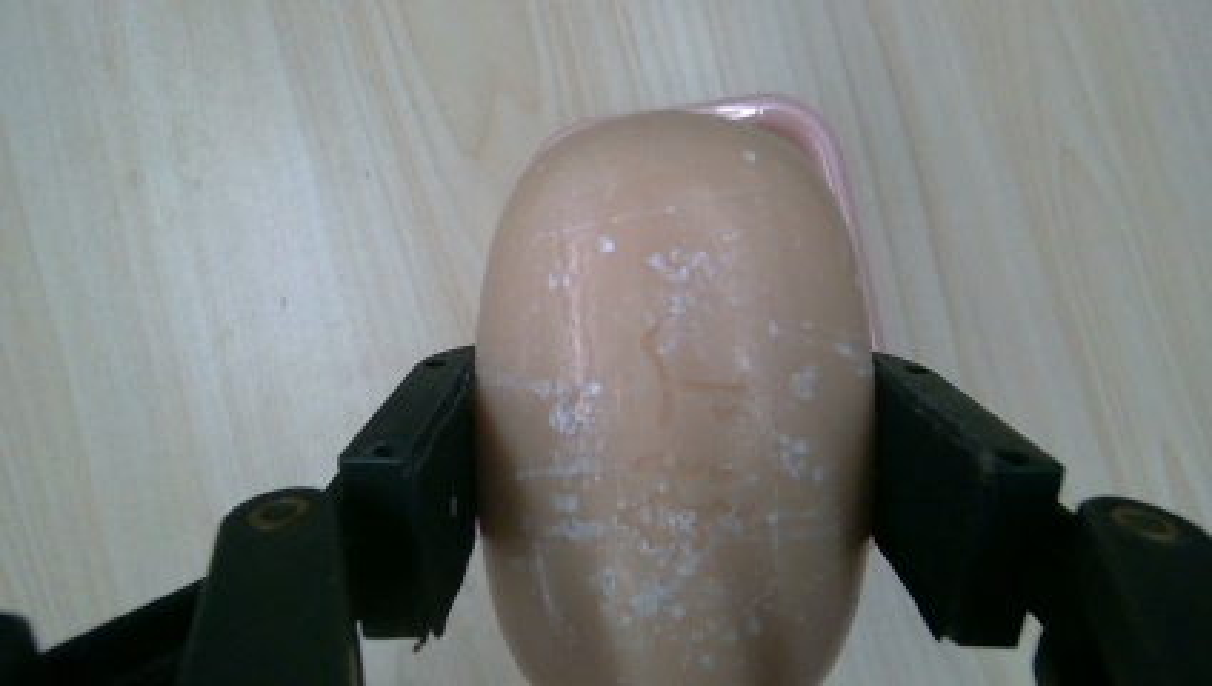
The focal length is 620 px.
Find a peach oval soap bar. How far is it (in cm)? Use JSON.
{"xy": [676, 404], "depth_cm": 6.9}
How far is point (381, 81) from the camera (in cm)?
19.1
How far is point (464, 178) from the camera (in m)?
0.191
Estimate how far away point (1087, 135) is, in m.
0.203
